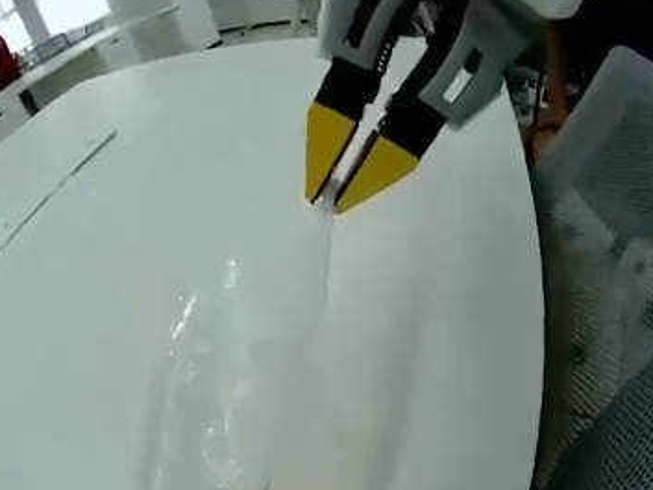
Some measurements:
Tell me the distance between the camera and the spot at (19, 372).
=> Roughly 24.3 centimeters.
depth of the spot at (21, 483) relative to the spot at (398, 8), how much more
=> Roughly 3.4 centimeters.
Which is at less depth: the spot at (295, 254) or the spot at (380, 359)?
=> The spot at (380, 359).
Which is at less depth: the spot at (380, 306) or the spot at (123, 61)?
=> The spot at (380, 306).
I need the actual distance from the spot at (21, 483) to the spot at (398, 8), not the on-screen one.
=> Roughly 35.3 centimeters.
Quick check: how far is the spot at (380, 306) from the spot at (19, 372)?
=> Roughly 29.9 centimeters.
